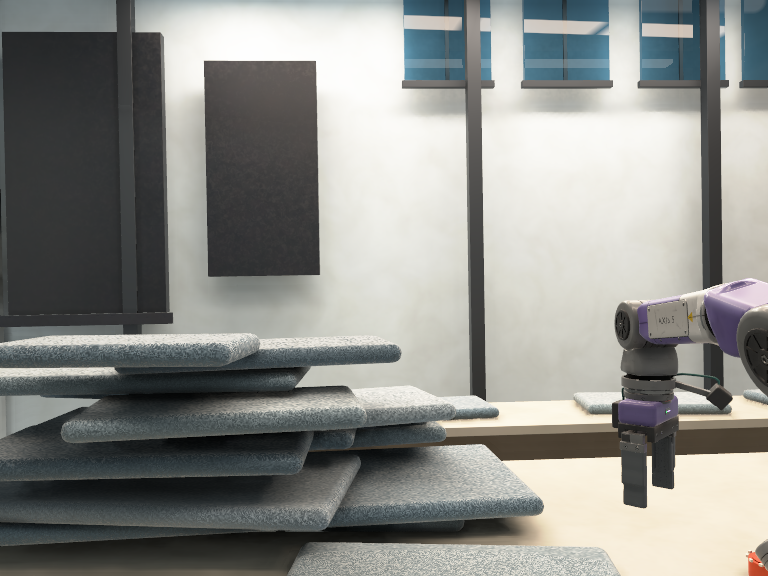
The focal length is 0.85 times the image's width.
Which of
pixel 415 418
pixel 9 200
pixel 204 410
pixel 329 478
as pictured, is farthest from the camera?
pixel 9 200

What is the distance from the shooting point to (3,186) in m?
4.86

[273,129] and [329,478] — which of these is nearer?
[329,478]

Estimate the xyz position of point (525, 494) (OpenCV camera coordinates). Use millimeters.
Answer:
(361, 527, 1678)

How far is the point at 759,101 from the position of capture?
5176 millimetres

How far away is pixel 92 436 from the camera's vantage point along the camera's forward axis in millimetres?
1373

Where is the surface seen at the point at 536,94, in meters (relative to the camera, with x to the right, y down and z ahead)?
(1.177, -1.494, 5.077)

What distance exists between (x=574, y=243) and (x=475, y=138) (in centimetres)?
114.3

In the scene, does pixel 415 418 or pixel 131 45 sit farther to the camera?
pixel 131 45

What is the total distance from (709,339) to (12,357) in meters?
1.30

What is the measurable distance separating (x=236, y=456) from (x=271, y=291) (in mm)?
3575

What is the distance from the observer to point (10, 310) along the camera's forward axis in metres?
4.65

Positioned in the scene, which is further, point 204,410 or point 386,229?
point 386,229

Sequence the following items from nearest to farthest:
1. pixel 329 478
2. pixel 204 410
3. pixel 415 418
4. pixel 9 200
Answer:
pixel 204 410, pixel 329 478, pixel 415 418, pixel 9 200

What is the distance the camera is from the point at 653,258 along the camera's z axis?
5142 millimetres

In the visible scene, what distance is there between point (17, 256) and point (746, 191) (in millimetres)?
5498

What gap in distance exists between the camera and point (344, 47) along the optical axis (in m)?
4.99

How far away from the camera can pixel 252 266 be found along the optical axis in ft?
15.56

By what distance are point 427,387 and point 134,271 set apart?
7.601ft

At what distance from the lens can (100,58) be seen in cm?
466.9

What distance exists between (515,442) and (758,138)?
3.50 metres

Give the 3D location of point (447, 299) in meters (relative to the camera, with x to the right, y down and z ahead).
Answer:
(0.488, 0.088, 5.056)

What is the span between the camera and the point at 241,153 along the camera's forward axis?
473.1cm
